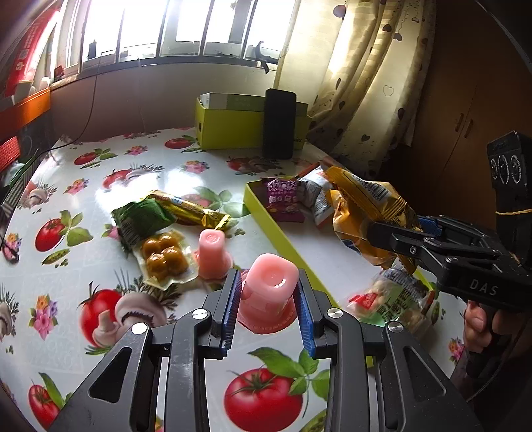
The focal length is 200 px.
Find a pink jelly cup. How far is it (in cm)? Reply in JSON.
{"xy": [270, 286], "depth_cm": 9.4}
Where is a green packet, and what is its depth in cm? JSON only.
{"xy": [143, 218], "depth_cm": 21.0}
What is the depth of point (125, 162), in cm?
33.5
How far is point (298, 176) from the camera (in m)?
0.33
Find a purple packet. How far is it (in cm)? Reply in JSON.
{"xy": [284, 199], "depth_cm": 27.5}
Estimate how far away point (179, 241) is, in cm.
22.0
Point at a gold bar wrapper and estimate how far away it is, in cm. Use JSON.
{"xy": [193, 209], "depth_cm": 24.7}
